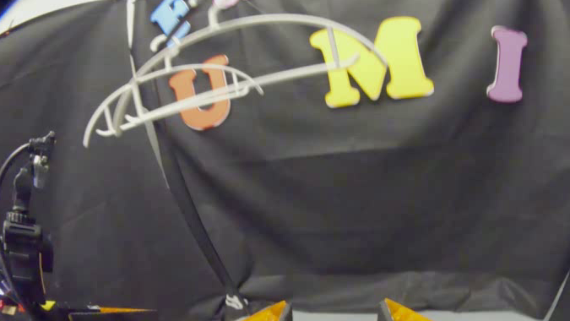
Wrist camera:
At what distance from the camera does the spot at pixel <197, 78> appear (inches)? 38.7 inches.
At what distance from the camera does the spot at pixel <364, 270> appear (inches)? 41.7 inches.
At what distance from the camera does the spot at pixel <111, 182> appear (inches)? 34.1 inches.
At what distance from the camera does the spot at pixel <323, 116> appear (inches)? 33.4 inches.
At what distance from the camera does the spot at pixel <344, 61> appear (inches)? 30.1 inches.
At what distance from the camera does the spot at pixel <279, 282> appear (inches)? 48.3 inches.
